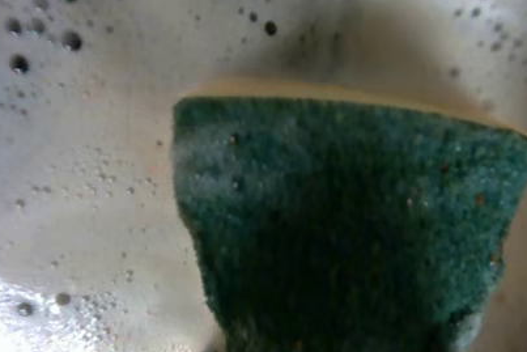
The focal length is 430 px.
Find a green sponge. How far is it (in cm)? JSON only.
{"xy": [349, 240], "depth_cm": 6.9}
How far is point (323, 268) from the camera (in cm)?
7.0
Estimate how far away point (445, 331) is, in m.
0.073
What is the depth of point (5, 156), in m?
0.083
